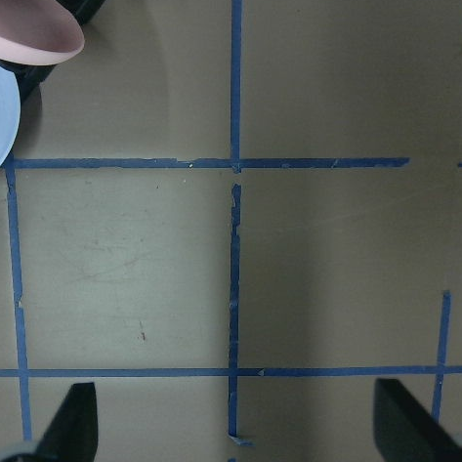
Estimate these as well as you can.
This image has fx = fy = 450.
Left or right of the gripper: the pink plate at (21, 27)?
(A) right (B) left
B
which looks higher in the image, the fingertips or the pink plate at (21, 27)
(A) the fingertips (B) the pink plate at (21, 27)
B
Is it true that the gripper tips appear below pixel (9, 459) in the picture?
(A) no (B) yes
A
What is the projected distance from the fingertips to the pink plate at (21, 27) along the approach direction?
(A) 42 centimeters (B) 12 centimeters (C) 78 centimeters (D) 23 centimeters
D
